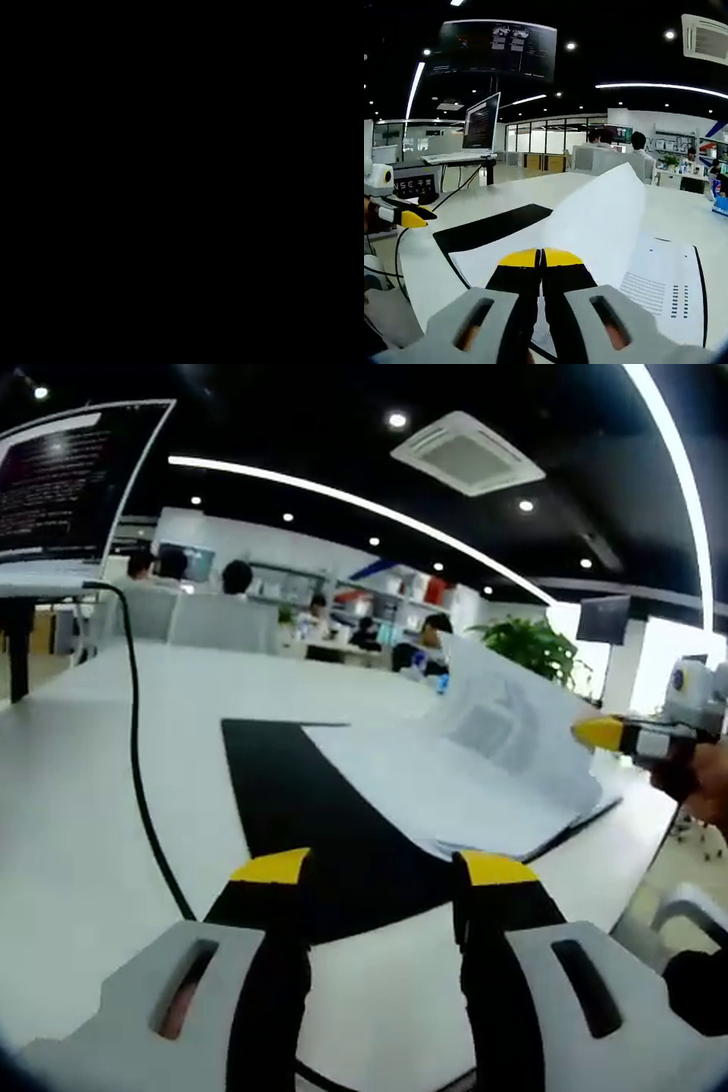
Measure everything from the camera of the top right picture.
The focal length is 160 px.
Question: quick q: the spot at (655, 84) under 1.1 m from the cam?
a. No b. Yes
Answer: a. No

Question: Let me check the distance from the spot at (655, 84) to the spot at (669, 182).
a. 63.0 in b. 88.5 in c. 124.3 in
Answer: b. 88.5 in

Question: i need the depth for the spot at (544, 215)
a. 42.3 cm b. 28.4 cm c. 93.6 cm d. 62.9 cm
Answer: a. 42.3 cm

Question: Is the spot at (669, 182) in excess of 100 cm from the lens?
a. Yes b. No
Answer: a. Yes

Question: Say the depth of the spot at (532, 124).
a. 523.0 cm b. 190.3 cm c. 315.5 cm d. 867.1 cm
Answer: a. 523.0 cm

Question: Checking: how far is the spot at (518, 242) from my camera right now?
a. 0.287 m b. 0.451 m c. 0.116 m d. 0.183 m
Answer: a. 0.287 m

